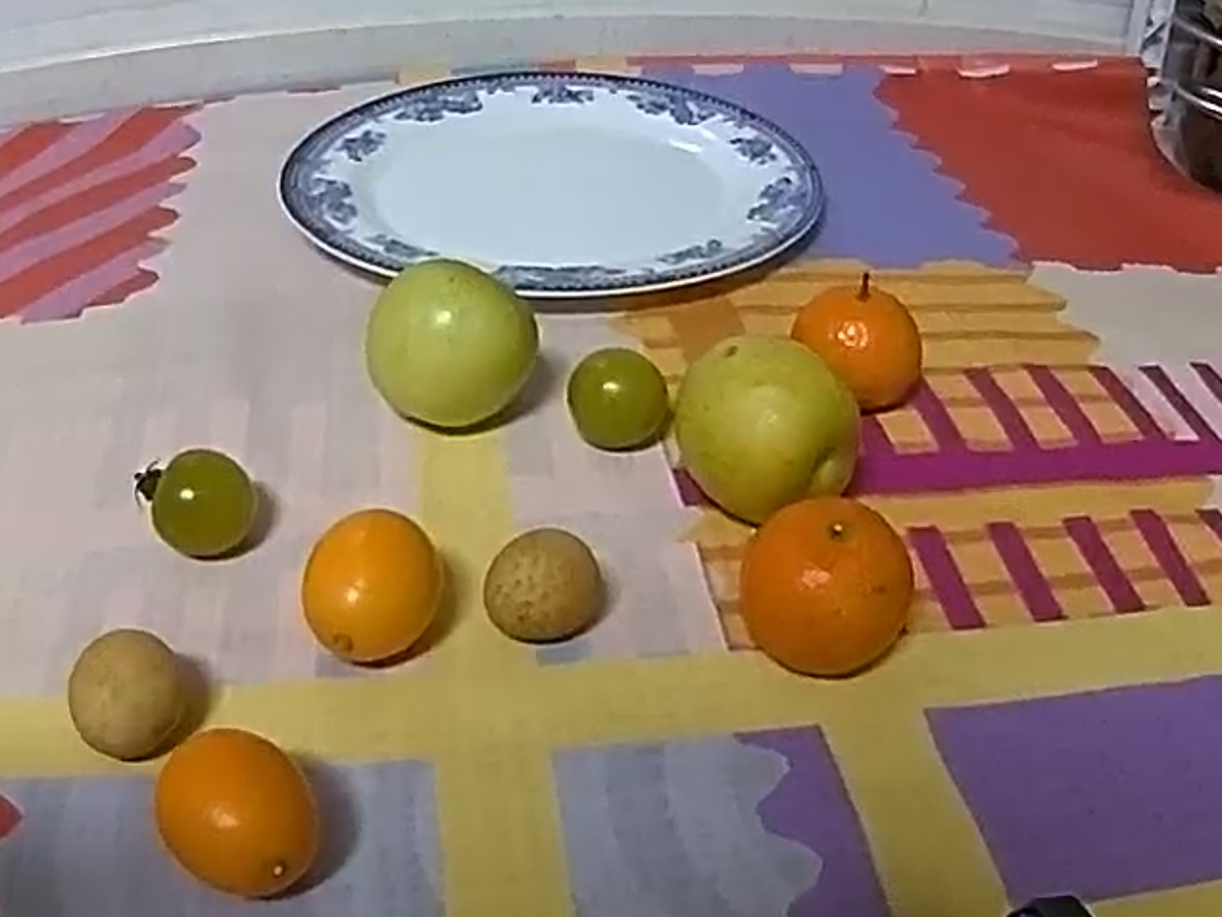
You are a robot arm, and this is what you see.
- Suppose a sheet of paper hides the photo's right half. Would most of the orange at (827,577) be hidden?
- Yes.
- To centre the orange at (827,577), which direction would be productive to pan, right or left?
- Right.
